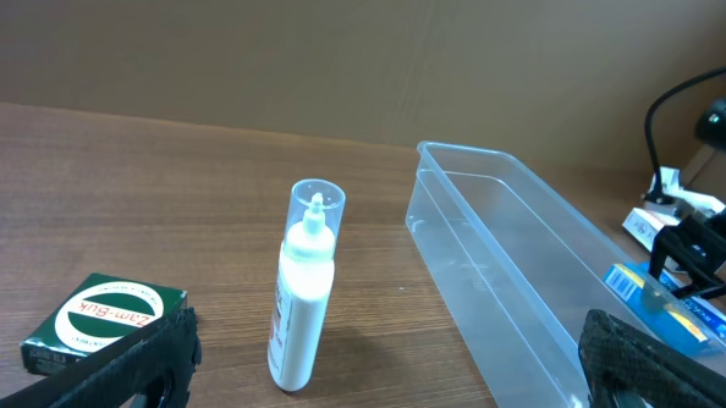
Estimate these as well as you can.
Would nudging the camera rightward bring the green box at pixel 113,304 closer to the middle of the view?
No.
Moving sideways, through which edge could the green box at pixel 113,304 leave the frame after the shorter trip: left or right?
Left.
